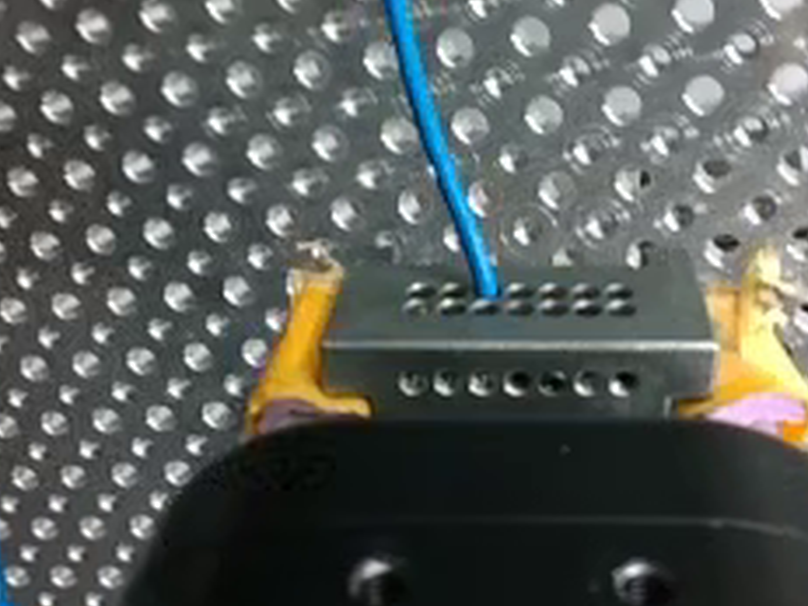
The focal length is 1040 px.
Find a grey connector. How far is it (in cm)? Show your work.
Pixel: (512, 352)
Endpoints: (323, 334), (715, 334)
Span in pixels = 715 - 323 = 392 px
Actual span: about 4.3 cm
Distance = focal length * actual span / span in pixels = 1040 * 4.3 / 392 = 11.4 cm
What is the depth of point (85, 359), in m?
0.34
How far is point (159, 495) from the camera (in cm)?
34.8
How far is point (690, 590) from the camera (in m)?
0.07
